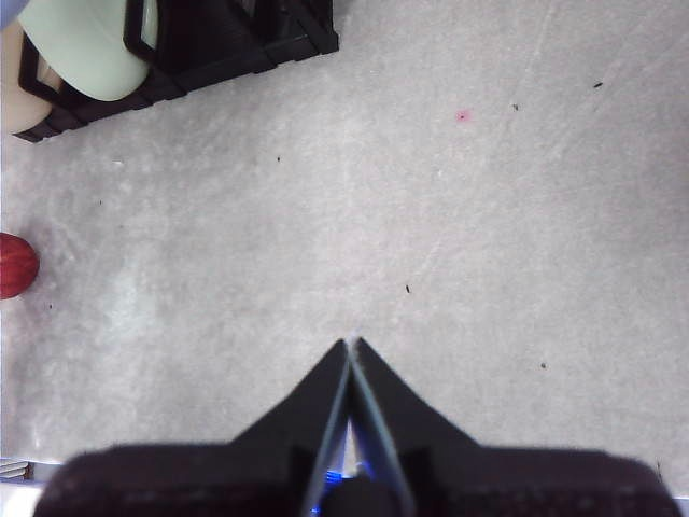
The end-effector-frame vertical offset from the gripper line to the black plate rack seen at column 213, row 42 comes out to 3.7 in up.
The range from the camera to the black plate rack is 18.1 in.
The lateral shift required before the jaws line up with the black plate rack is 5.1 in left.
